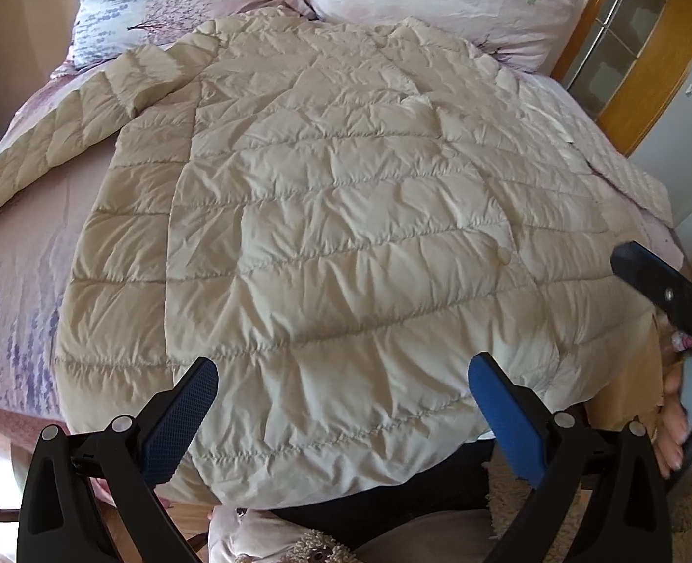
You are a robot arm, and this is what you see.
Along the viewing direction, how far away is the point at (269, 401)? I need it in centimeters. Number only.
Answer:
11.9
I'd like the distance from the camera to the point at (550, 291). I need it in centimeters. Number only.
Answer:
15.8
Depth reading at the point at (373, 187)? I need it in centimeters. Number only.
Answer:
17.4
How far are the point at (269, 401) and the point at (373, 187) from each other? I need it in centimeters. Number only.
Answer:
12.9
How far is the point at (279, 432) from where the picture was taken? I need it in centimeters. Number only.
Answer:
11.6
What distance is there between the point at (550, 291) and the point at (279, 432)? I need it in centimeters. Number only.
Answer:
17.1
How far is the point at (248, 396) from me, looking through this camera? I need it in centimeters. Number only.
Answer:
11.9
